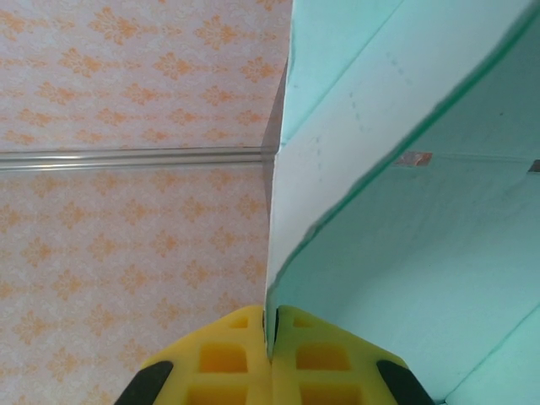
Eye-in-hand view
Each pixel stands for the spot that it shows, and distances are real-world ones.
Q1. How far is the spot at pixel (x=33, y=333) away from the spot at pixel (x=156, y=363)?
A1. approx 72.5 cm

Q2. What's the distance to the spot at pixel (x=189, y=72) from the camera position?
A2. About 49.2 cm.

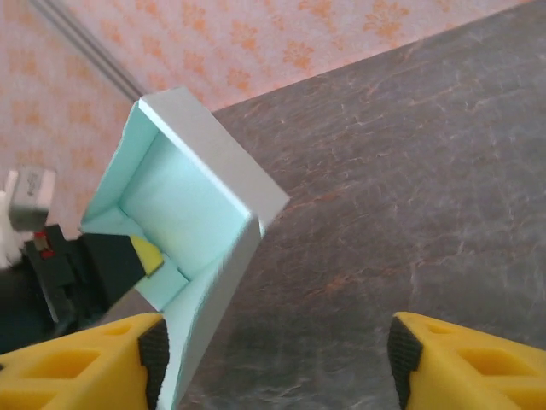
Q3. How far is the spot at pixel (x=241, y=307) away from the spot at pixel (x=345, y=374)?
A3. approx 11.9 cm

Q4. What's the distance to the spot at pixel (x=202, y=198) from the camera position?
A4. About 25.5 cm.

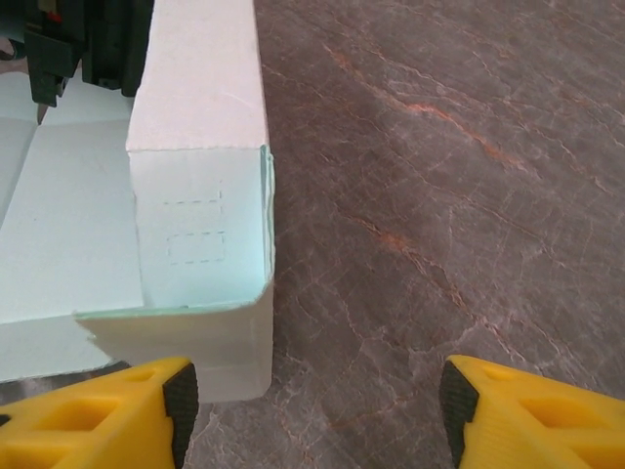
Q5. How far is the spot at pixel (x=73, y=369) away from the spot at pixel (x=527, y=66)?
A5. approx 36.2 cm

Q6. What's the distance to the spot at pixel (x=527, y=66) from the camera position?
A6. About 29.7 cm.

